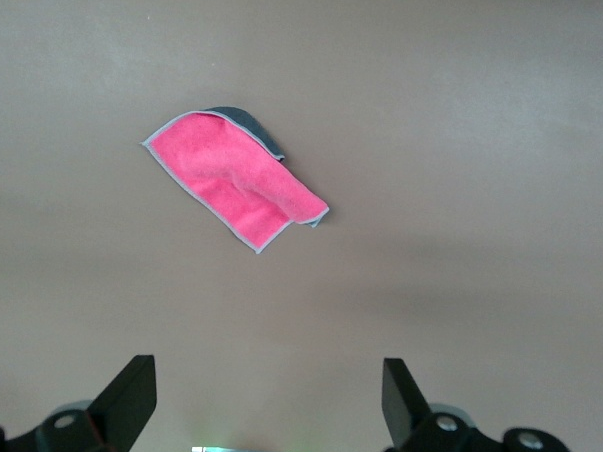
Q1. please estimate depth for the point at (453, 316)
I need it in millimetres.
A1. 642 mm

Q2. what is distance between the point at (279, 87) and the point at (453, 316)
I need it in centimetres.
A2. 46 cm

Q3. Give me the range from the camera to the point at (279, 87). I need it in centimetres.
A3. 55 cm

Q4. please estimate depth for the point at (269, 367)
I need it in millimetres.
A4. 649 mm

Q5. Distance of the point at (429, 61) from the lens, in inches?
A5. 22 in

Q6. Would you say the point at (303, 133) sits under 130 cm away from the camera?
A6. Yes

